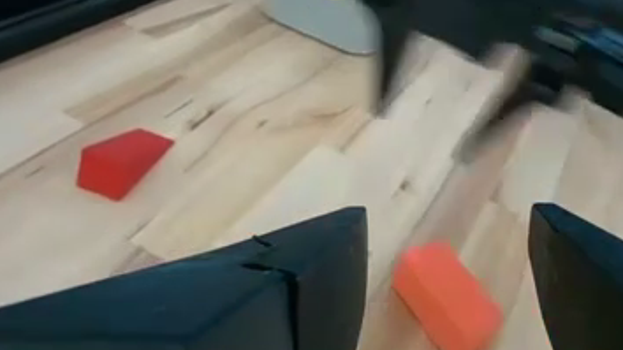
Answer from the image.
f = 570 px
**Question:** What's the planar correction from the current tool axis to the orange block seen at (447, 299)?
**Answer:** 0.7 inches to the right; 5.4 inches down.

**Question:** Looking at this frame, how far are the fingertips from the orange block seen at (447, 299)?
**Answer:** Approx. 8.5 inches.

